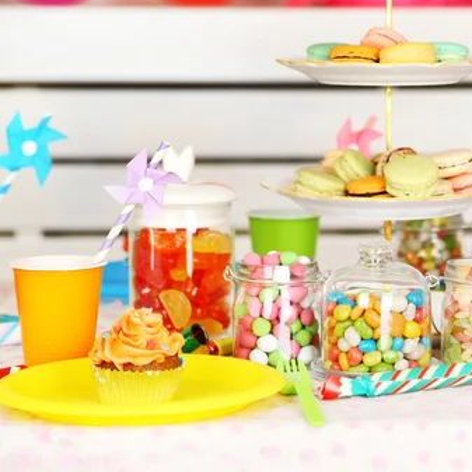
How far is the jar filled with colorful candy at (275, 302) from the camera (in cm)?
175.4
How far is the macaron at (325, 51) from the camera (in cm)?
186.4
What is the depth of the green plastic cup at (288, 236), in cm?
209.1
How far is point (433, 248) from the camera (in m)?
2.064
